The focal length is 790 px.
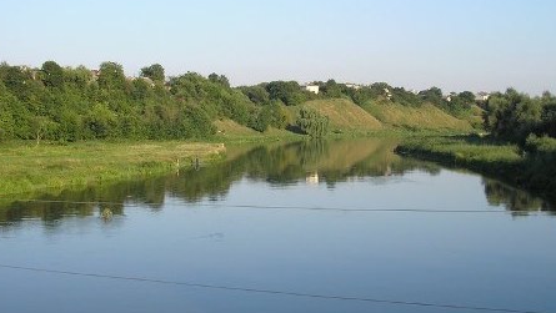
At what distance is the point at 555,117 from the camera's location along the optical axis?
1725 inches

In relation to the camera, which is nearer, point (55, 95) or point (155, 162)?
point (155, 162)

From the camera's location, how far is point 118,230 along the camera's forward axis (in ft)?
74.2

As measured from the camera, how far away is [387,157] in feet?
184

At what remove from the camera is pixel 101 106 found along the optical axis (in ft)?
201

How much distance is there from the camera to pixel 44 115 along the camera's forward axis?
179 ft

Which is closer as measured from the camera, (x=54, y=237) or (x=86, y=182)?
(x=54, y=237)

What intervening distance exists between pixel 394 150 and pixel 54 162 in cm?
3427

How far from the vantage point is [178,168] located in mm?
42487

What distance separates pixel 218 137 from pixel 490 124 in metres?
25.5

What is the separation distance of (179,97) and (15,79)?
2376 centimetres

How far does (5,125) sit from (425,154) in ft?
93.8

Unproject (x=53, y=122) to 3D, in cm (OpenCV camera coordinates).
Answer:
(-1531, -229, 5346)

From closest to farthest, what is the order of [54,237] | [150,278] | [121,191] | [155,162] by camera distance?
[150,278] < [54,237] < [121,191] < [155,162]

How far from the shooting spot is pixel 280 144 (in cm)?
7681

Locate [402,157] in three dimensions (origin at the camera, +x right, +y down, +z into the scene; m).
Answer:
(8.82, 0.08, 56.50)

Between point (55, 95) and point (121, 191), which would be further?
point (55, 95)

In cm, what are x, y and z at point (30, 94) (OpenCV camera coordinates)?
(-1765, -445, 5594)

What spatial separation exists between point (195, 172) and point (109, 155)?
263 inches

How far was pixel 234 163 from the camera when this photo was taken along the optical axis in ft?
161

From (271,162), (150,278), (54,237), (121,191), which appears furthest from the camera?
(271,162)

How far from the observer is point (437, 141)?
66.1 m

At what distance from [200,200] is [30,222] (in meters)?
7.99
